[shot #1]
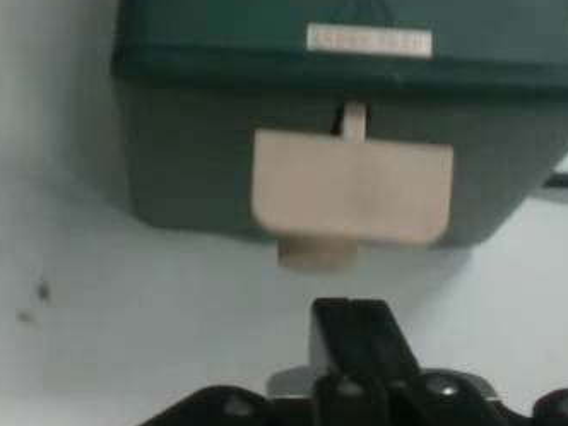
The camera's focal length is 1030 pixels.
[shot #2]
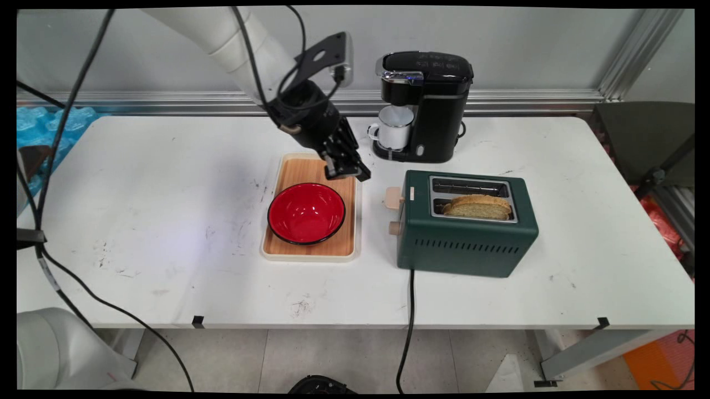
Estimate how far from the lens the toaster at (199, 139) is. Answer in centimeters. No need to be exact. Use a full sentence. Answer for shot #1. Looking through the camera, the toaster at (199, 139) is about 30 centimeters away.
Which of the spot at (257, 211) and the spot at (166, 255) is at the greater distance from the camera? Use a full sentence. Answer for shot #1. Between the spot at (257, 211) and the spot at (166, 255), the more distant from the lens is the spot at (166, 255).
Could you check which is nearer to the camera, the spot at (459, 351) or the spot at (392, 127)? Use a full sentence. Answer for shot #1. Between the spot at (459, 351) and the spot at (392, 127), the one closer to the camera is the spot at (392, 127).
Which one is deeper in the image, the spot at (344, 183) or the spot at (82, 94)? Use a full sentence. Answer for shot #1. Between the spot at (82, 94) and the spot at (344, 183), the more distant from the lens is the spot at (82, 94).
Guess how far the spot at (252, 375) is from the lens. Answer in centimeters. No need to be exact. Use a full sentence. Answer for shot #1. From the lens, the spot at (252, 375) is about 40 centimeters away.
